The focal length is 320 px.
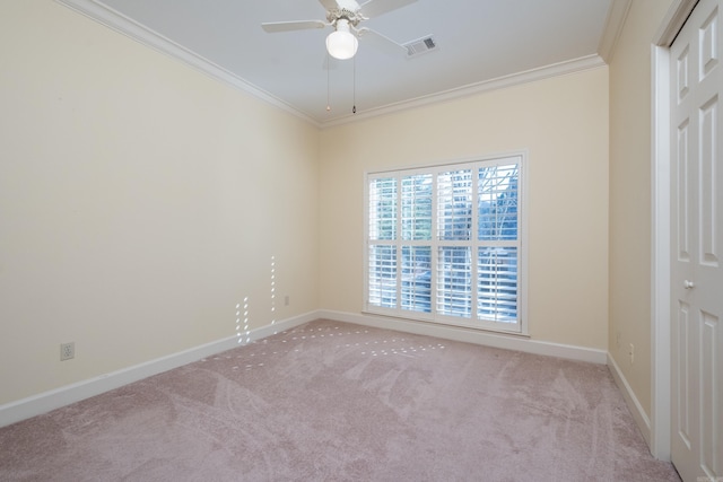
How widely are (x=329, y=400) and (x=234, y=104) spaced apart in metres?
2.99

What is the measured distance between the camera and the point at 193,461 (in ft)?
5.30

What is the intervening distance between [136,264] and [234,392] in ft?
4.17

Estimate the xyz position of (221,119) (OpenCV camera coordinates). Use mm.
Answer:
(-1407, -1231, 3225)

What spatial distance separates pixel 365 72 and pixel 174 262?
8.28ft

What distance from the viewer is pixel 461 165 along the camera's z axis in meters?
3.51

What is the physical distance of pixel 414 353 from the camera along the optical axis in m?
3.14

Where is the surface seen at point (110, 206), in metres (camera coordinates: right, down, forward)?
(-1.88, -0.26, 2.38)

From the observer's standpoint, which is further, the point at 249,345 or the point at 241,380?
the point at 249,345

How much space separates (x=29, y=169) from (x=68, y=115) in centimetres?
45

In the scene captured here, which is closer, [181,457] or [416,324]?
[181,457]

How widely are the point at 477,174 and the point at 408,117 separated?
1.12 metres

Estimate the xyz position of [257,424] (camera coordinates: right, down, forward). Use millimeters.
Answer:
(-632, 1114, 1935)

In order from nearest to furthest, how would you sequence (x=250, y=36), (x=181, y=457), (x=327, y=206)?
(x=181, y=457) → (x=250, y=36) → (x=327, y=206)

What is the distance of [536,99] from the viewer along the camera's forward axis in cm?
315

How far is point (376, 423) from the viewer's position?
1.94 m

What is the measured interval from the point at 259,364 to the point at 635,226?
3033 millimetres

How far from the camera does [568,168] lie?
2994mm

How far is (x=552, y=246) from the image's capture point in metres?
3.06

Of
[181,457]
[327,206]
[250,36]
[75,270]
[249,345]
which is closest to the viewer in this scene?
[181,457]

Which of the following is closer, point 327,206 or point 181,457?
point 181,457

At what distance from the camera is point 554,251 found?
3.06 m

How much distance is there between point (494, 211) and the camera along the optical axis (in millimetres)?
3316
